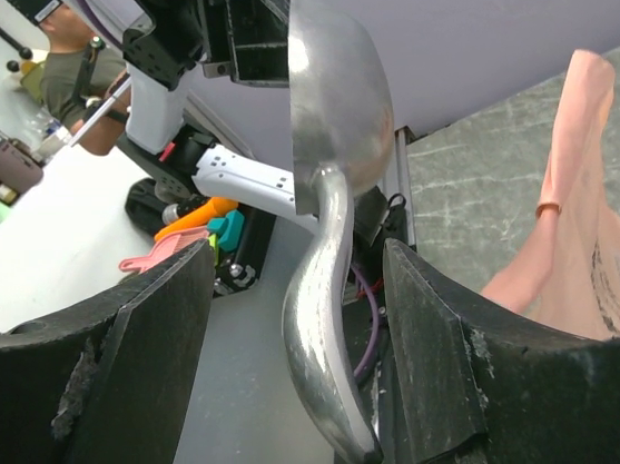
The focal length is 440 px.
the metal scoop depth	15.5 cm
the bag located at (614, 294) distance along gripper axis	4.6 cm
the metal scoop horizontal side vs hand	right
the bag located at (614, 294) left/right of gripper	right
